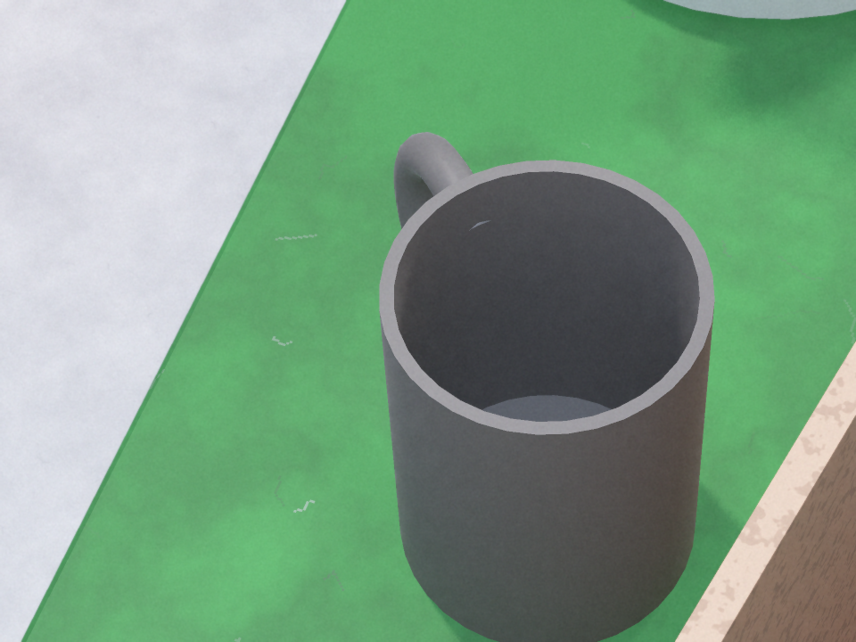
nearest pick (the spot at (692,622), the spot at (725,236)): spot at (692,622)
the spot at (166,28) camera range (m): 1.853
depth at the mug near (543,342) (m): 0.617
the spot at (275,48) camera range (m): 1.839
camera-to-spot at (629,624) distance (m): 0.602
